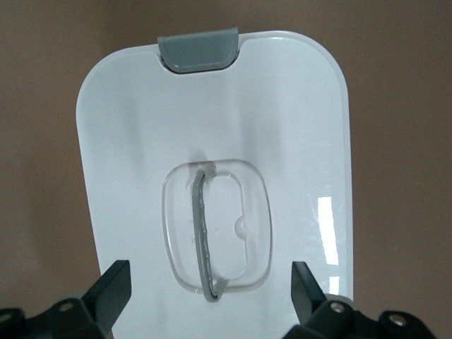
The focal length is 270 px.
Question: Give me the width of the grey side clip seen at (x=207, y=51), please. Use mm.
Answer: Somewhere near 29 millimetres.

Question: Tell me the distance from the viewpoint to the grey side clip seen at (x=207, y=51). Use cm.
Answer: Around 22 centimetres.

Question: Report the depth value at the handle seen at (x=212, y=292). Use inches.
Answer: The depth is 9 inches.

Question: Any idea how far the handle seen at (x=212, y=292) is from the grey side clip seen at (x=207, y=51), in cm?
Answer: It's about 20 centimetres.

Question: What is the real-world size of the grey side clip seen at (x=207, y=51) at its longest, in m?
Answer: Around 0.06 metres long.

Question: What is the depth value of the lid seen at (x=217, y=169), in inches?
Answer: Looks like 9 inches.

